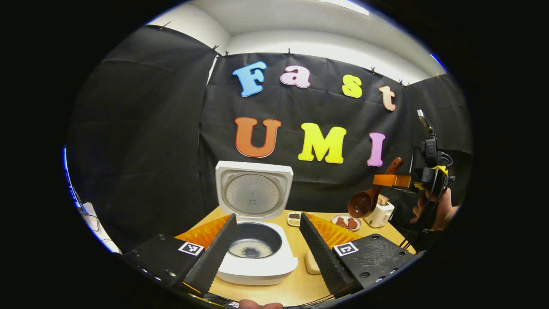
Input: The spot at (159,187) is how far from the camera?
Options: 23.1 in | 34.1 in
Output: 23.1 in
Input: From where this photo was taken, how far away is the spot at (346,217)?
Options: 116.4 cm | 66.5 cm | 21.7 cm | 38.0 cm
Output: 66.5 cm
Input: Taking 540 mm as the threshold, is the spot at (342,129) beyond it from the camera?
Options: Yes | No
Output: Yes
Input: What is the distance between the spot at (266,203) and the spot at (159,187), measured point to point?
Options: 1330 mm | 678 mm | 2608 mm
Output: 678 mm
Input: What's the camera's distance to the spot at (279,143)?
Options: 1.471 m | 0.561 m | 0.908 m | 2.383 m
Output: 0.908 m
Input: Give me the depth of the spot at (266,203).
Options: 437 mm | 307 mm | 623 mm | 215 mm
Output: 437 mm
